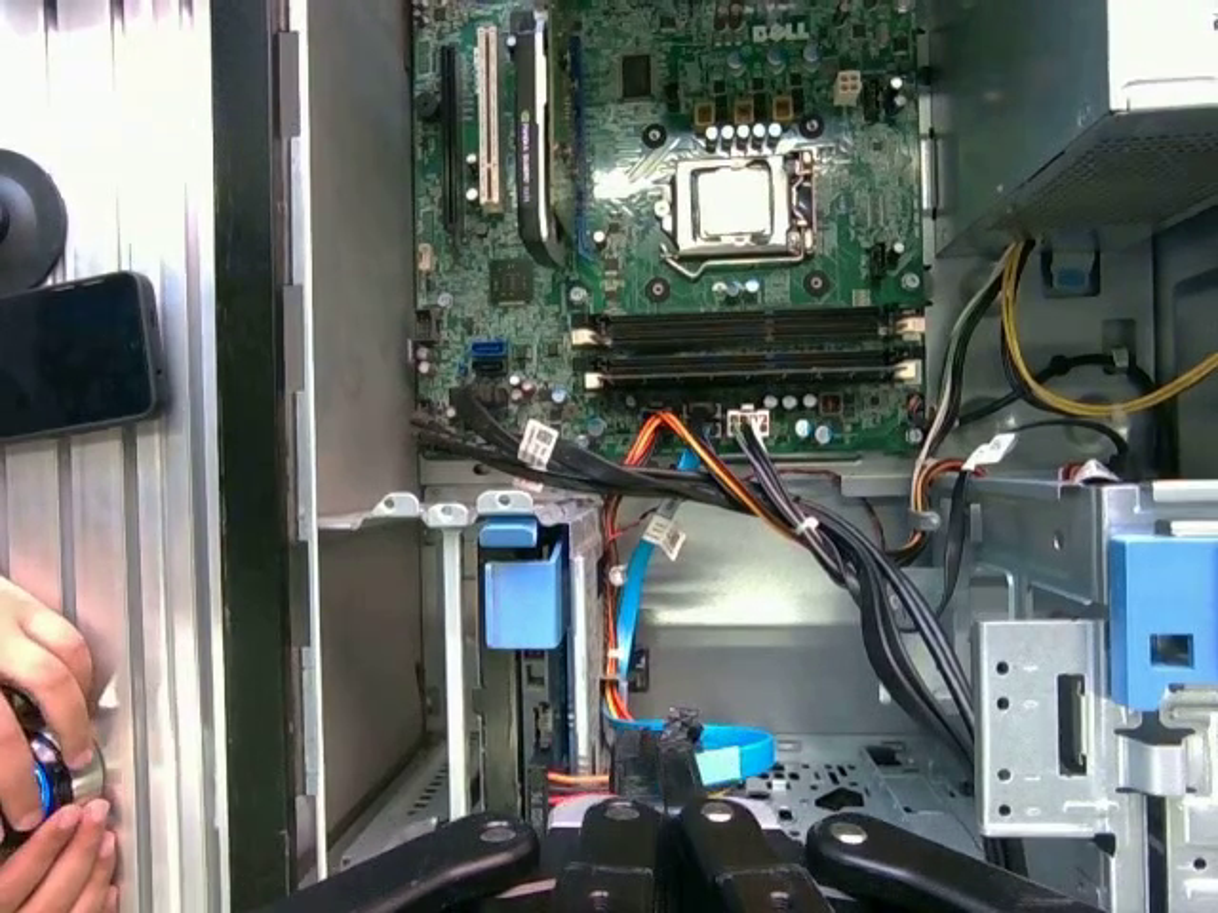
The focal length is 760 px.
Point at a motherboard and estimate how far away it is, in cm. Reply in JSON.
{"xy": [670, 189], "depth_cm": 36.4}
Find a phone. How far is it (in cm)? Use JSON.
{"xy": [82, 369], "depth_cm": 39.9}
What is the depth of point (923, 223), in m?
0.360
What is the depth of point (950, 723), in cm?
24.6
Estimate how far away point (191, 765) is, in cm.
40.6
